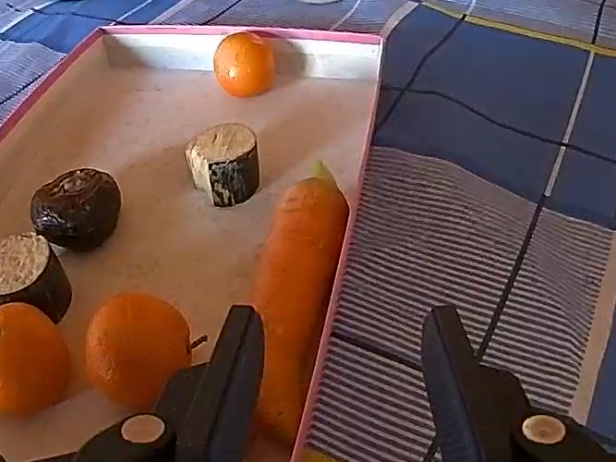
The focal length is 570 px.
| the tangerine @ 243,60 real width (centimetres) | 3 |
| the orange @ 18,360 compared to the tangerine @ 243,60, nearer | orange |
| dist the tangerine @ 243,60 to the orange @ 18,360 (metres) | 0.20 |
